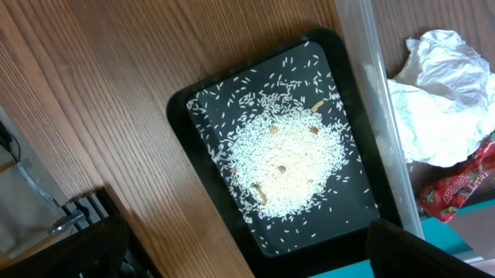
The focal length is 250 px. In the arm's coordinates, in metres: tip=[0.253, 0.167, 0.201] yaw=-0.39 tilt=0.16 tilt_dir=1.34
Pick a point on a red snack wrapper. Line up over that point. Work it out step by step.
Red snack wrapper: at (444, 196)
Going straight down, the gripper lands at: (254, 114)
Offset right in the image ≈ 0.215 m
Offset up in the image ≈ -0.082 m
Image right, in the arm's axes = (cos(yaw), sin(yaw)) = (cos(-0.39), sin(-0.39)) = (0.925, -0.380)
Image up, in the arm's axes = (-sin(yaw), cos(yaw)) = (0.380, 0.925)
Move = offset right × image right + offset up × image up = 0.215 × (0.925, -0.380) + (-0.082) × (0.380, 0.925) = (0.168, -0.158) m
Goal = tip + move = (0.253, 0.167) + (0.168, -0.158) = (0.421, 0.009) m
Length of the move = √(0.168² + (-0.158)²) = 0.231 m
Lined up already (within 0.02 m)? 0.231 ≥ 0.02, so no
